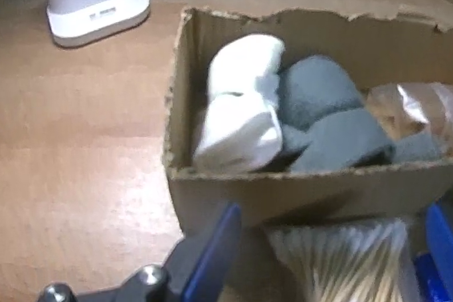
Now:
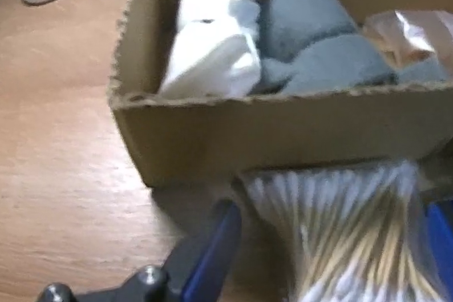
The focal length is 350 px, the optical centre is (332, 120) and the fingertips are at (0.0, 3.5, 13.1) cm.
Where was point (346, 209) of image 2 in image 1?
[349, 258]
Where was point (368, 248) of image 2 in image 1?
[367, 289]
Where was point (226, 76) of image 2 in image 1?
[254, 146]
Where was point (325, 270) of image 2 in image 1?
out of view
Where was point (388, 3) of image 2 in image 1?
[390, 74]
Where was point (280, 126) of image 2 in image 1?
[300, 193]
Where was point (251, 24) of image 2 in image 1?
[273, 96]
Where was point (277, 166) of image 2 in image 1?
[295, 223]
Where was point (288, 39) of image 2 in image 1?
[304, 110]
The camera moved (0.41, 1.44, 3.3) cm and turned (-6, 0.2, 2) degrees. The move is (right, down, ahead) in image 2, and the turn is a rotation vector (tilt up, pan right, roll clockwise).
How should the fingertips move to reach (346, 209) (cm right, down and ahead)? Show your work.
Match in image 1: (349, 258)
Lens distortion: small
Without the rotation = (349, 258) rotated by (6, -0.2, -2) degrees = (351, 217)
Disparity in y = 217 - 209 = 8 px, too small to triangulate
Depth by eye: about 12.7 cm
Right of the camera = (x - centre x) * depth / focal length = (346 - 332) * 12.7 / 350 = 0.5 cm
Down from the camera = (y - centre y) * depth / focal length = (209 - 120) * 12.7 / 350 = 3.2 cm
Offset = (right, down, depth) - fingertips = (0.5, 3.2, 12.7) - (0.0, 3.5, 13.1) = (0.5, -0.3, -0.4) cm
Between the fingers? yes
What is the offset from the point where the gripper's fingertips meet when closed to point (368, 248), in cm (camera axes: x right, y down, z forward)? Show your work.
Match in image 1: (367, 289)
Lens distortion: too large to triangulate
Depth by eye: about 12.1 cm
Right of the camera: about 1.3 cm
Down from the camera: about 4.7 cm
Offset = (right, down, depth) - fingertips = (1.3, 4.7, 12.1) - (0.0, 3.5, 13.1) = (1.3, 1.2, -1.0) cm
Between the fingers? yes
